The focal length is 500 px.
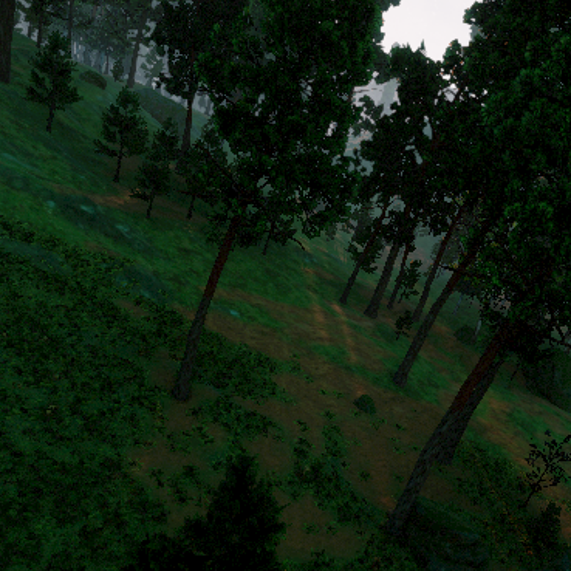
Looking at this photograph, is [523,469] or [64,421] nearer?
[64,421]

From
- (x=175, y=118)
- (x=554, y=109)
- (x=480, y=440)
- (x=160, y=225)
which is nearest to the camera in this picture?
(x=554, y=109)

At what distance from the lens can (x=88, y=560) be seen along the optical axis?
58.8 feet

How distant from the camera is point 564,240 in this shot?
54.8ft

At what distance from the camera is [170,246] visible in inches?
1809

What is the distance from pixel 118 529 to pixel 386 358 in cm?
3021

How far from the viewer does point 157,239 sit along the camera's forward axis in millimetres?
45724

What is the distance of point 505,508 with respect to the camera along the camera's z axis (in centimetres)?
2879

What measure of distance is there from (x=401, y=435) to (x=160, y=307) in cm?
1939

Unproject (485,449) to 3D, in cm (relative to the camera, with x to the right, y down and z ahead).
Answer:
(1559, 1285, 3549)

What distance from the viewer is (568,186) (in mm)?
17470

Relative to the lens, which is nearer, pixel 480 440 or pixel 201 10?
pixel 480 440

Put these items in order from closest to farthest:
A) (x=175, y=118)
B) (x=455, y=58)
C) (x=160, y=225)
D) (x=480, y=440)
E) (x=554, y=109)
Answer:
(x=554, y=109)
(x=455, y=58)
(x=480, y=440)
(x=160, y=225)
(x=175, y=118)

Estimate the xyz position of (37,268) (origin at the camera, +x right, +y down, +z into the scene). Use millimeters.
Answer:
(-14304, -682, 32701)

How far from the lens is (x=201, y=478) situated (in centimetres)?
2349

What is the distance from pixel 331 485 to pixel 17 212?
27557 millimetres

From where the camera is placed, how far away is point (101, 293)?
3453 cm

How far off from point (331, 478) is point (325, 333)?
1951 centimetres

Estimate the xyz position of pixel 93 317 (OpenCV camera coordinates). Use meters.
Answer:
(-10.73, 2.14, 30.80)

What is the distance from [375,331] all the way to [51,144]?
35454 millimetres

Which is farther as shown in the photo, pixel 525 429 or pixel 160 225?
pixel 160 225

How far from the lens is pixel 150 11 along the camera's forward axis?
292 ft

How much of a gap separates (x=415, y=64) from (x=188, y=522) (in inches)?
1944
